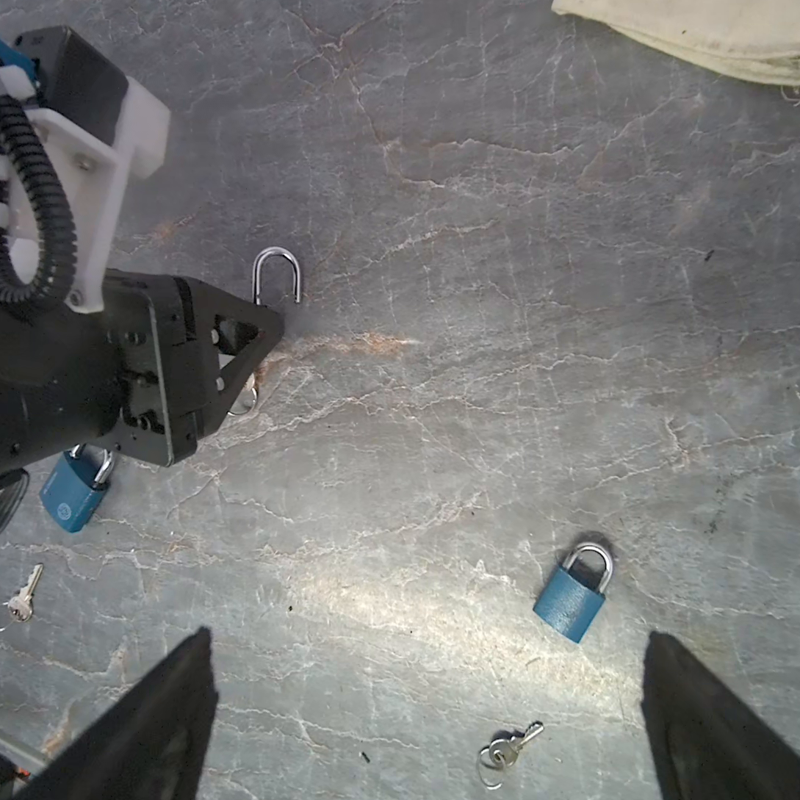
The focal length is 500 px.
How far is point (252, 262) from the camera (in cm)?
29.8
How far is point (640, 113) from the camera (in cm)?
23.6
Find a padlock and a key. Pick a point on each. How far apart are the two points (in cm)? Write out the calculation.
Padlock: pixel (568, 603), depth ≈ 22.8 cm
Key: pixel (20, 606), depth ≈ 34.6 cm
Offset across the image ≈ 35.4 cm
Depth offset = 34.6 - 22.8 = 11.8 cm
Total distance = √(offset across the image² + depth offset²) = √(35.4² + 11.8²) = 37.3 cm
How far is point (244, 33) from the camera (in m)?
0.305
